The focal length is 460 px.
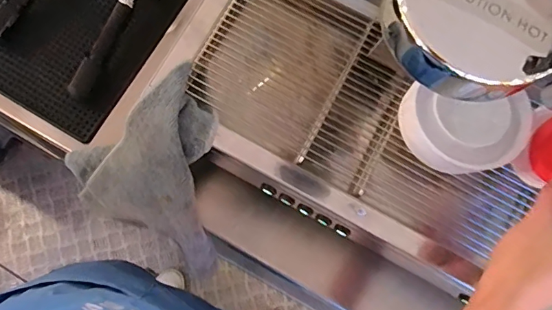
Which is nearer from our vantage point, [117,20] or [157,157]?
[157,157]

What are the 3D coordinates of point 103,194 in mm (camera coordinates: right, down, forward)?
(-189, 44, 481)

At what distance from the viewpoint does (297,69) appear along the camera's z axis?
1.541 ft

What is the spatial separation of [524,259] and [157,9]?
1.450ft

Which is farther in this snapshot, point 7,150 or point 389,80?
point 7,150

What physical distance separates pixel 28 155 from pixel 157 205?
102.3 cm

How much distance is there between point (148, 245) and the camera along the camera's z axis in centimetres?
129.7

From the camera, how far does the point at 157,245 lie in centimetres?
129.4

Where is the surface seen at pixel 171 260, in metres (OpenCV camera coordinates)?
(-0.303, 0.302, 1.283)

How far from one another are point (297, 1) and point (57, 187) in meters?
1.096

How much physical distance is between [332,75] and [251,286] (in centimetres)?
97.8

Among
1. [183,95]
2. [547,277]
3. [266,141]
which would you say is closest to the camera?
[547,277]

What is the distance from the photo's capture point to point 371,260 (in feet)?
2.267

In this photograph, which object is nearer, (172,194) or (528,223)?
(528,223)

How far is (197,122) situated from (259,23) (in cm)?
13.2

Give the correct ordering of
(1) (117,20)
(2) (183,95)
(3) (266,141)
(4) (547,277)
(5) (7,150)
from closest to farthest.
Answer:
(4) (547,277) → (2) (183,95) → (3) (266,141) → (1) (117,20) → (5) (7,150)

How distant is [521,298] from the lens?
34.0cm

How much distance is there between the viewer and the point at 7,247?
1.240m

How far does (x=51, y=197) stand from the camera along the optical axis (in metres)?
1.296

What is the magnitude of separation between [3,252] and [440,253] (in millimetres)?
1227

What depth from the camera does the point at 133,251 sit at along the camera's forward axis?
1300mm

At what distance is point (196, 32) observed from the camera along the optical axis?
43.0 cm

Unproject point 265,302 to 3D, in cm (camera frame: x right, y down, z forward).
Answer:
(-3.7, 41.6, 130.9)
